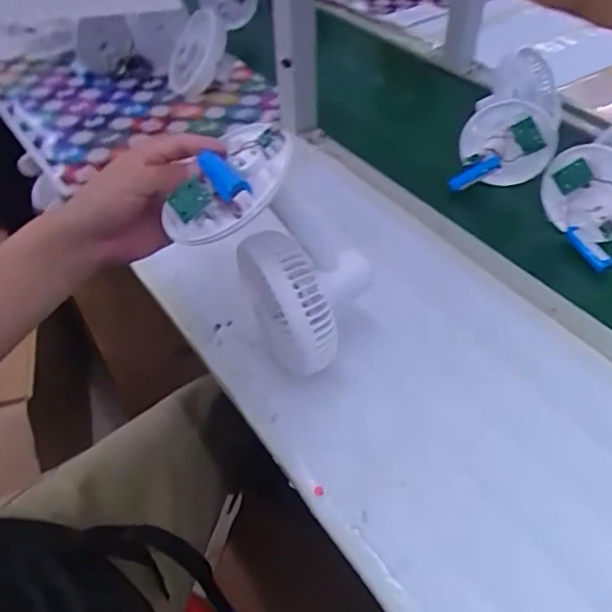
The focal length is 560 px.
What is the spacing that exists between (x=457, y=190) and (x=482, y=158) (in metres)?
0.052

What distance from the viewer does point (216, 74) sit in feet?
3.483

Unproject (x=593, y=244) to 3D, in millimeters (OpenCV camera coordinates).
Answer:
(337, -72, 662)

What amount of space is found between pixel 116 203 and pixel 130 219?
0.026 meters

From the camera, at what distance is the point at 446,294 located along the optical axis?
600 mm

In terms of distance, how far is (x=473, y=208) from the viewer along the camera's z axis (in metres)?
0.786

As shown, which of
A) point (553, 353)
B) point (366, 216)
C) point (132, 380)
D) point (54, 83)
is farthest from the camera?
point (132, 380)

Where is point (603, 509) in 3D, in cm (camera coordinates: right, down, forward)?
(22.8, 15.5, 43.2)

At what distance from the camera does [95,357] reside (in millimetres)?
1500

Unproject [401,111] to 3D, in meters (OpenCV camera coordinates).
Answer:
(0.194, -0.394, 1.143)

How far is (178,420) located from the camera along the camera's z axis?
758mm

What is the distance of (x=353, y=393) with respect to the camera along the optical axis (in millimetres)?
519

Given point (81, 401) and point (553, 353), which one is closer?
point (553, 353)

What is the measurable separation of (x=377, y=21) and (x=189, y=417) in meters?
0.963

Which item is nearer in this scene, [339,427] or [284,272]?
[284,272]

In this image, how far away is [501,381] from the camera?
53.9 cm

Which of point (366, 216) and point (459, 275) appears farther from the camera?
point (366, 216)

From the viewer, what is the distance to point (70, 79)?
1031 mm

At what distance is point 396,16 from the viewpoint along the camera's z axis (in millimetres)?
1214

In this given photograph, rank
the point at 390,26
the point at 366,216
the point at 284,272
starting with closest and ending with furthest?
the point at 284,272
the point at 366,216
the point at 390,26

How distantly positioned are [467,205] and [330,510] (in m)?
0.497

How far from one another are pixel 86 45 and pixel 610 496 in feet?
3.412

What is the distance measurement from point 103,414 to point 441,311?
1171 millimetres
